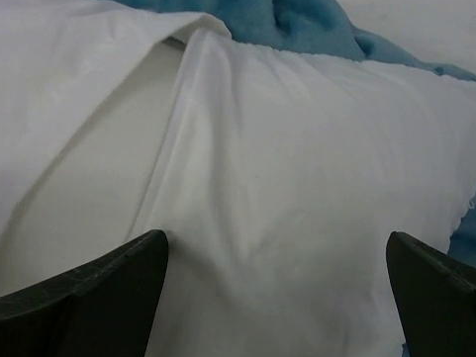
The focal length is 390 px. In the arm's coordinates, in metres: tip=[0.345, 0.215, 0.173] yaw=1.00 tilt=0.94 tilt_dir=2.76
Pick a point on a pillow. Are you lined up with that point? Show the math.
Pillow: at (297, 158)
Spot straight below the gripper: (270, 233)
Gap right in the picture ≈ 0.010 m
Gap up in the picture ≈ 0.029 m
Picture right, in the arm's axes = (cos(yaw), sin(yaw)) = (cos(1.00), sin(1.00)) = (0.540, 0.841)
Picture up, in the arm's axes = (-sin(yaw), cos(yaw)) = (-0.841, 0.540)
Move = gap right × picture right + gap up × picture up = 0.010 × (0.540, 0.841) + 0.029 × (-0.841, 0.540) = (-0.019, 0.024) m
Goal = tip + move = (0.345, 0.215) + (-0.019, 0.024) = (0.326, 0.239) m
Length of the move = √((-0.019)² + 0.024²) = 0.031 m
Lined up (within 0.02 m)? 0.031 ≥ 0.02, so no
